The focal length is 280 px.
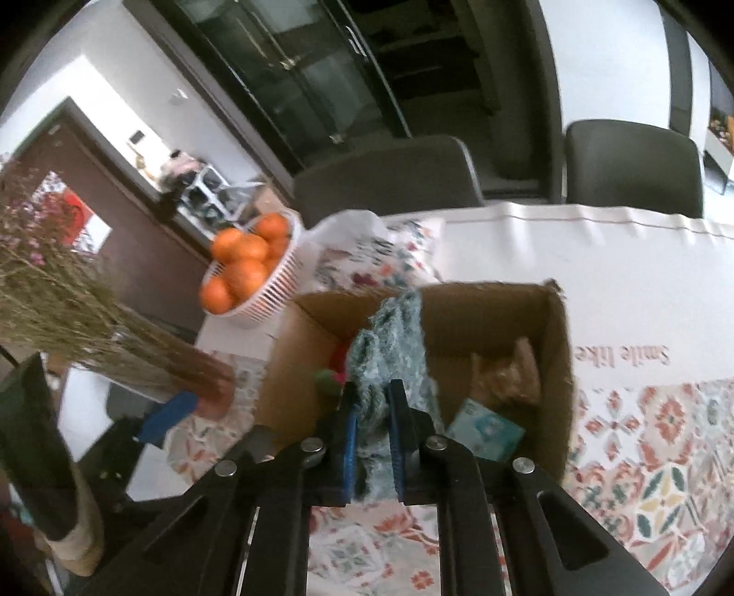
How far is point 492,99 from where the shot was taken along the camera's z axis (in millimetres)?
964

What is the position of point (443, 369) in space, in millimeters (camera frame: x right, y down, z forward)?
(82, 61, 313)

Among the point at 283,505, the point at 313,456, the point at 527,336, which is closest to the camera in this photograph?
the point at 283,505

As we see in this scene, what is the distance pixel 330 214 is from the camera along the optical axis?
54.1 cm

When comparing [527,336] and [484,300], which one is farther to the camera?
[527,336]

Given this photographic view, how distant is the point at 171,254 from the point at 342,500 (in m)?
2.047

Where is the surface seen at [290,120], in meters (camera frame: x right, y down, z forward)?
(-0.429, -1.034, 1.190)

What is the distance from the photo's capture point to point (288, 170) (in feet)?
4.926

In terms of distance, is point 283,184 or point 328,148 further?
point 283,184

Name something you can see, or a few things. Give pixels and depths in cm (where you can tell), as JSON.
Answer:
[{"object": "box", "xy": [505, 317], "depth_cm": 21.1}, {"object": "cloth", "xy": [390, 339]}]

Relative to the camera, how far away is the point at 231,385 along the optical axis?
44.7 centimetres

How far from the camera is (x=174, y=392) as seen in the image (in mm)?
357

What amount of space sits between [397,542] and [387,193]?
0.526 m

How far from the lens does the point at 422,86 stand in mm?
2059

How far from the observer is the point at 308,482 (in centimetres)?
7.0

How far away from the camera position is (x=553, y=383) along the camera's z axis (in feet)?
0.565

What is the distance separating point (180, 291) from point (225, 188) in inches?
30.72

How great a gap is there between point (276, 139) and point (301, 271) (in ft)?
4.170
